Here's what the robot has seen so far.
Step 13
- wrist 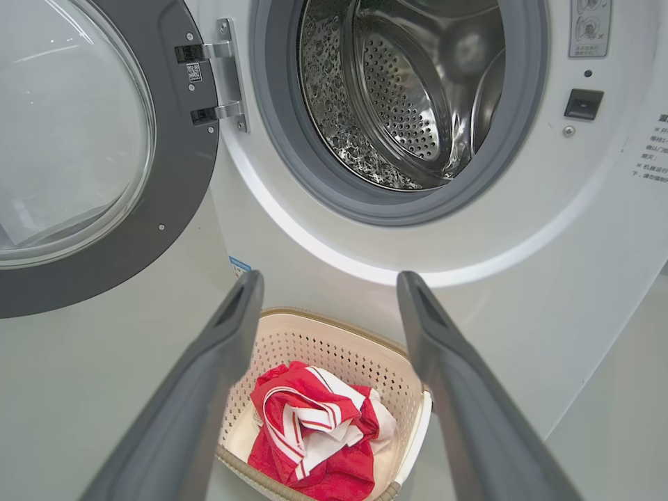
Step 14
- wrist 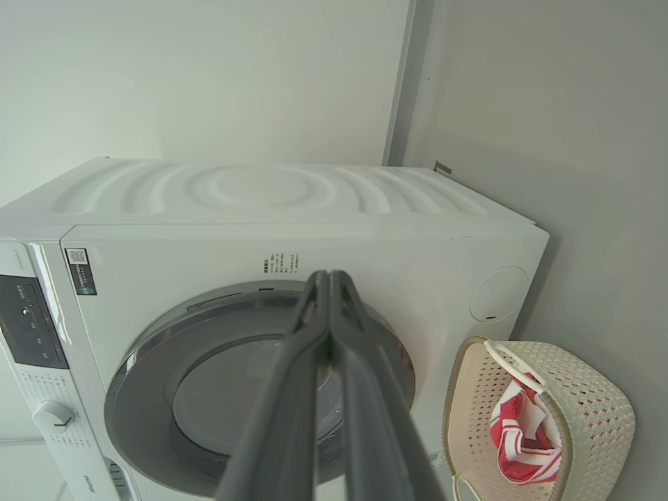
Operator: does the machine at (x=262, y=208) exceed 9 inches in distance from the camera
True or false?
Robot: True
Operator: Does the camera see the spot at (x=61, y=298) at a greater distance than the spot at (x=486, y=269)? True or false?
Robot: False
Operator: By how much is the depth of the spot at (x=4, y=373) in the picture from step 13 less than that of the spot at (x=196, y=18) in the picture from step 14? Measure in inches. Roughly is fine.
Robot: 8 inches
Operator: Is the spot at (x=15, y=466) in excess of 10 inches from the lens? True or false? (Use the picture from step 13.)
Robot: True
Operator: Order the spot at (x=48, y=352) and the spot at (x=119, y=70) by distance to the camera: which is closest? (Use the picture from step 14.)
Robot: The spot at (x=48, y=352)
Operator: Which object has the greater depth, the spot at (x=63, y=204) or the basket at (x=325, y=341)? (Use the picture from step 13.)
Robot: The basket at (x=325, y=341)
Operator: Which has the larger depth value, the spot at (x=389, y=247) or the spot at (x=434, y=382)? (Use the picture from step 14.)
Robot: The spot at (x=434, y=382)
